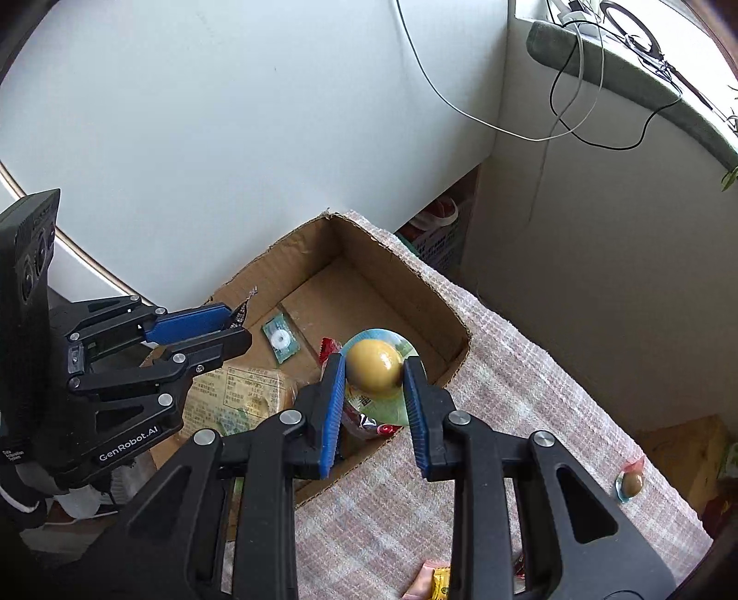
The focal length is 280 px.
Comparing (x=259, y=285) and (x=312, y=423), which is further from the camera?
(x=259, y=285)

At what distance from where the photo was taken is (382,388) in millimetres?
117

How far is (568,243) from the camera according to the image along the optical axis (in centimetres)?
48.3

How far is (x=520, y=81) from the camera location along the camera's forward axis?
0.338m

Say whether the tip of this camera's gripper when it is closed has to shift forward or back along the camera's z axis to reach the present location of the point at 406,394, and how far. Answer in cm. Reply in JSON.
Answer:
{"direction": "back", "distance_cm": 2.4}

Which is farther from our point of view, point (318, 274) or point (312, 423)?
point (318, 274)

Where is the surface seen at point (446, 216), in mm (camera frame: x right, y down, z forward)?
(167, -166, 598)

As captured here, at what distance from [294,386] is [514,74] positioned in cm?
56.1

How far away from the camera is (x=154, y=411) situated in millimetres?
83

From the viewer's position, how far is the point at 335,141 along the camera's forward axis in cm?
26.1

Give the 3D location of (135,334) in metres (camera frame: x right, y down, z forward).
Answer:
(-0.144, 0.026, 0.129)

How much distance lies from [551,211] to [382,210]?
35.9 cm

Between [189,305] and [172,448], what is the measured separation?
0.480 feet

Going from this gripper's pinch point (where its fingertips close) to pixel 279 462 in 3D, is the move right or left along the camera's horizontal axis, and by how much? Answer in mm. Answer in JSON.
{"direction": "left", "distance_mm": 24}

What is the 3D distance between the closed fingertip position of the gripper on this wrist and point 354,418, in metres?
0.048

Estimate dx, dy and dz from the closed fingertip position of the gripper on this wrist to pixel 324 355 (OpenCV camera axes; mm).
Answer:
(-31, 4, 48)

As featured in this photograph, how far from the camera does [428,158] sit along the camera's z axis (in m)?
0.391

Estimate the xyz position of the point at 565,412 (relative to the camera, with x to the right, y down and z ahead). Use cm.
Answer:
(16.7, 10.4, 18.6)

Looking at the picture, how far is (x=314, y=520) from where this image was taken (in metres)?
0.175

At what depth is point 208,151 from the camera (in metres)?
0.178

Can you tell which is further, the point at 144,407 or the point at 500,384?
the point at 500,384

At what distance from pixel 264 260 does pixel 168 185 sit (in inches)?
4.21

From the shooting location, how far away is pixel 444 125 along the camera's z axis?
360 millimetres

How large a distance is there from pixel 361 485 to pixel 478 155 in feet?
1.854

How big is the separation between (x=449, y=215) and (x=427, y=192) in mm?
168

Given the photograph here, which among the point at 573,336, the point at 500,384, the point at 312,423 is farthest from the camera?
the point at 573,336

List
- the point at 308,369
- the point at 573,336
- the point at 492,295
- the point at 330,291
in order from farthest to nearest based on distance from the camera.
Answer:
the point at 492,295, the point at 573,336, the point at 330,291, the point at 308,369
